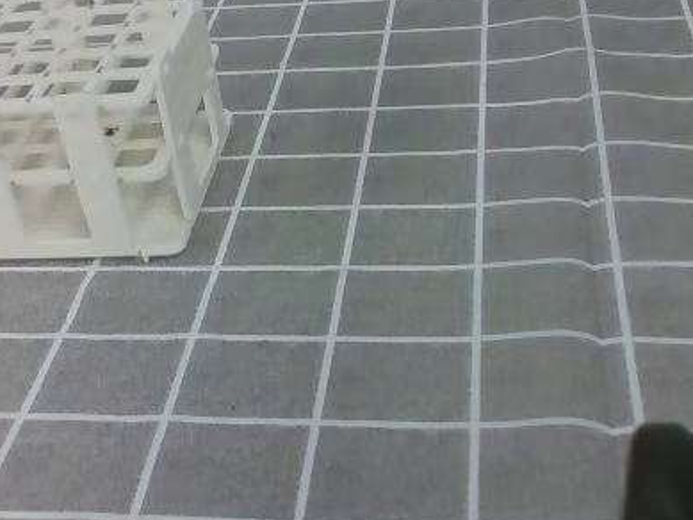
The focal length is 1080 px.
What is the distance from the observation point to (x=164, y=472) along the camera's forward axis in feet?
1.05

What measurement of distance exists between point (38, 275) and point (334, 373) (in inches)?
5.12

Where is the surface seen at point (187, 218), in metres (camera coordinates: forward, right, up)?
(0.411, -0.061, 0.016)

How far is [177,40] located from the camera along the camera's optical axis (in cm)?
39.7

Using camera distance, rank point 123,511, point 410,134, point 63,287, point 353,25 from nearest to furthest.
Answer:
point 123,511 → point 63,287 → point 410,134 → point 353,25

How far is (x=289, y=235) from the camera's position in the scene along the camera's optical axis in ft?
1.36

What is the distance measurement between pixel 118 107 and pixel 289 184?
0.10 meters

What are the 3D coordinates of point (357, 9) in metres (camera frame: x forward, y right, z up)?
(0.573, 0.005, 0.131)

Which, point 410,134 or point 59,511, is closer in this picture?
point 59,511

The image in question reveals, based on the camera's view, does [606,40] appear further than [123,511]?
Yes

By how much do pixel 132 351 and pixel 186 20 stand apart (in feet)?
0.43

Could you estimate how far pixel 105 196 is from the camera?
386mm

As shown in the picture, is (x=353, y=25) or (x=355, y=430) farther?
(x=353, y=25)

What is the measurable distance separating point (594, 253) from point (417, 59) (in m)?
0.17

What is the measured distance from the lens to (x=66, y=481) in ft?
1.05

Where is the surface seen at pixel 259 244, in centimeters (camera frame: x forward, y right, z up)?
(41.1, -3.3, 0.6)

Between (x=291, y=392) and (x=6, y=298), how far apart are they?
0.406 ft

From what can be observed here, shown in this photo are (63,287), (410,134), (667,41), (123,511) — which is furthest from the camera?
(667,41)

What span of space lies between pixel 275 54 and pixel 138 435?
0.854 ft

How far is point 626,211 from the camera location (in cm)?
40.9

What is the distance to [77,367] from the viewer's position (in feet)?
1.19

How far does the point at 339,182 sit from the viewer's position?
1.448 ft

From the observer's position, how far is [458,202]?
42.2 cm
